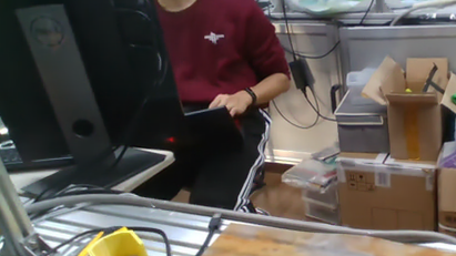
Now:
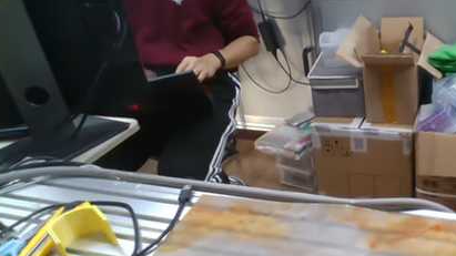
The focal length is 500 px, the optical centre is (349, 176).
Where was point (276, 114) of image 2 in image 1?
[304, 149]
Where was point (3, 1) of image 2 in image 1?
[58, 42]
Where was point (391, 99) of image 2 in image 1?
[414, 136]
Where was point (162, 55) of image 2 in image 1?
[198, 92]
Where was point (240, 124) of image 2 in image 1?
[268, 158]
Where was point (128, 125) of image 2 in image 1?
[164, 157]
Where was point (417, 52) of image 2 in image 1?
[441, 91]
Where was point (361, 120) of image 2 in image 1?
[385, 155]
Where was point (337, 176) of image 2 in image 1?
[361, 210]
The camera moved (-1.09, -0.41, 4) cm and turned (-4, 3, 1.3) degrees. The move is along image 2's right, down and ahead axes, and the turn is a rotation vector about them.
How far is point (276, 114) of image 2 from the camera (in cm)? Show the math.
In image 1: (304, 149)
Lens distortion: small
With the camera's turn undone = (304, 149) rotated by (4, -3, -1.3) degrees = (276, 115)
Disparity in y = 115 − 114 = 1 px, too small to triangulate
Depth ≈ 241.7 cm
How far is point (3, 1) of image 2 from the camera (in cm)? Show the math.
In image 1: (58, 42)
Lens distortion: small
With the camera's turn undone = (58, 42) rotated by (4, -3, -1.3) degrees = (11, 6)
Disparity in x = 11 − 3 = 8 px, too small to triangulate
Depth ≈ 84.6 cm
